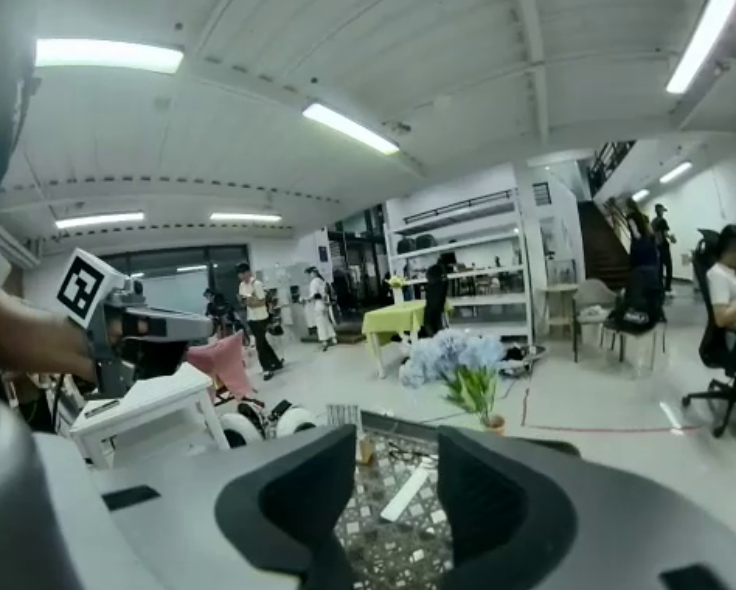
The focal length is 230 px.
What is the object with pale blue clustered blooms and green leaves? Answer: A bunch of flowers, possibly artificial
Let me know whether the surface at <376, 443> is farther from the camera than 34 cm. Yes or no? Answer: Yes.
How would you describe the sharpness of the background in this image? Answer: The background is rather soft and blurry, with little fine detail visible.
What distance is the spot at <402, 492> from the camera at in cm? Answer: Approx. 34 cm.
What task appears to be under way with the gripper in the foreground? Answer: The gripper's jaws are open above a patterned surface bearing a white strip, but the exact task is unclear.
